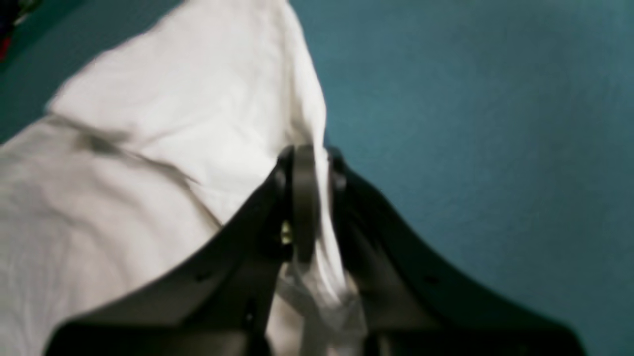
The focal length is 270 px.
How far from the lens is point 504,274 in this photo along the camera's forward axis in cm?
13.2

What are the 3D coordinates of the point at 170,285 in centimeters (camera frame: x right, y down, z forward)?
(-3.0, 2.2, 5.5)

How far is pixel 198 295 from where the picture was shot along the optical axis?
51mm

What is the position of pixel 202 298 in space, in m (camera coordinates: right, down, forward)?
(-0.021, 0.023, 0.051)

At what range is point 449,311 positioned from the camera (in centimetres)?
4.8

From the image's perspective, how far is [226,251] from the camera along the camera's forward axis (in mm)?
65

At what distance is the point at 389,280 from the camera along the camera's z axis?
0.208 ft

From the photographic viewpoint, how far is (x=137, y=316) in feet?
0.151

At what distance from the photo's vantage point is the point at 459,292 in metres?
0.053

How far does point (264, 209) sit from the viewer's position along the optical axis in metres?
0.082

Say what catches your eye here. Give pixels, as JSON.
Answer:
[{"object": "T-shirt", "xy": [148, 162]}]
